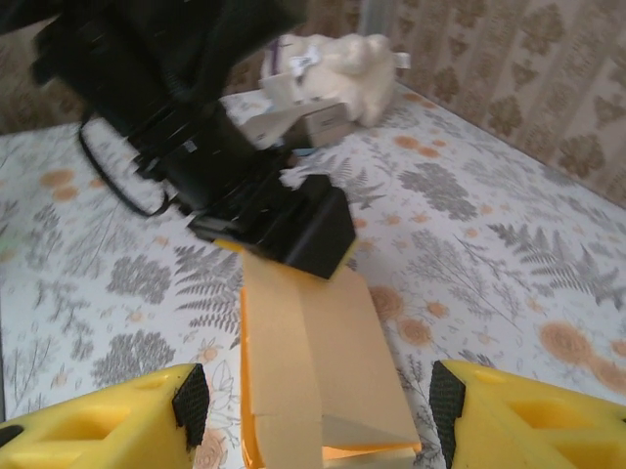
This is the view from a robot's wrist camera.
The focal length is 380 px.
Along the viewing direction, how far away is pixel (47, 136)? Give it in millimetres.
Pixel (47, 136) sits about 553 millimetres away.
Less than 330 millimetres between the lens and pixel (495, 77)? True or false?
False.
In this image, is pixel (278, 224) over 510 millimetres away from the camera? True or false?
False.
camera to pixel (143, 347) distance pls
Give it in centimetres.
32.3 centimetres from the camera.
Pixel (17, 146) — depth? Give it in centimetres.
Roughly 53.1 centimetres from the viewpoint.
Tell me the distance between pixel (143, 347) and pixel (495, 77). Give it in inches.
It's about 26.4 inches.
